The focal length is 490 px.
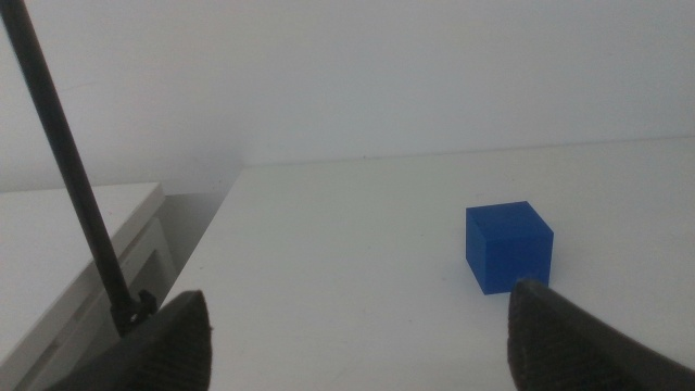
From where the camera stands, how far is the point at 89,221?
0.456m

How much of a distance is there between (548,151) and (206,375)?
58.1 centimetres

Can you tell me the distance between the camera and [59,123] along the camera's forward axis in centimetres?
40.7

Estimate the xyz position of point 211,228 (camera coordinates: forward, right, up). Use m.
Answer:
(0.533, -0.147, -0.036)

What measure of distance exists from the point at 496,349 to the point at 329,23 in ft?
1.319

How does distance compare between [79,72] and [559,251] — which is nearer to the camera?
[559,251]

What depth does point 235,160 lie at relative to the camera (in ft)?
2.177

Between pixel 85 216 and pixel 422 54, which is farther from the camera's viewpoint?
pixel 422 54

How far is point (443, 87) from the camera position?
59.8 centimetres

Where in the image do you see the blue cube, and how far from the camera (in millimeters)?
(509, 247), 364 millimeters

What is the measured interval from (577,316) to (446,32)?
52.1 cm

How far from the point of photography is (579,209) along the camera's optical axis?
48.7cm

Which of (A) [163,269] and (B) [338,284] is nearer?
(B) [338,284]

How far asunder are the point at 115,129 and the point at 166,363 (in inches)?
24.89

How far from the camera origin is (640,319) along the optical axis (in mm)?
345

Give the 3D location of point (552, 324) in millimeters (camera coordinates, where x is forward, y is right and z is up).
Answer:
(97, 40, -25)

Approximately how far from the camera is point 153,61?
60.4 cm

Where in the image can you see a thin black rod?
(71, 175)

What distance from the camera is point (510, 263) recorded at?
1.217 ft
